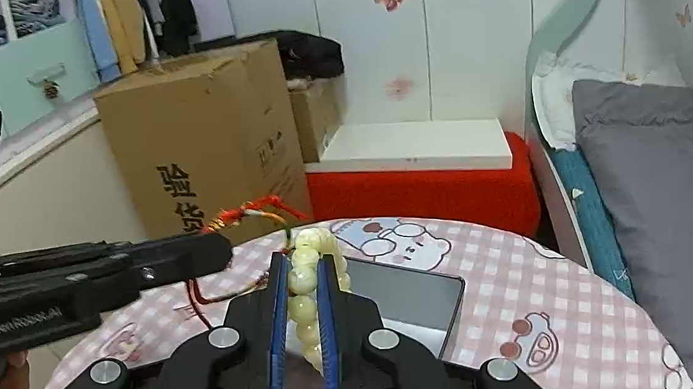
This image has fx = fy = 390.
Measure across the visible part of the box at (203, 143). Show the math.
Physical size ≈ 52.5 cm
Endpoints: (116, 162), (294, 124)
Size in the image = sqrt((294 - 116)^2 + (162 - 124)^2) = 182 px
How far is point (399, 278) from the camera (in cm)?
25.6
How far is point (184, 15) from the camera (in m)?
1.294
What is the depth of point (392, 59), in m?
1.335
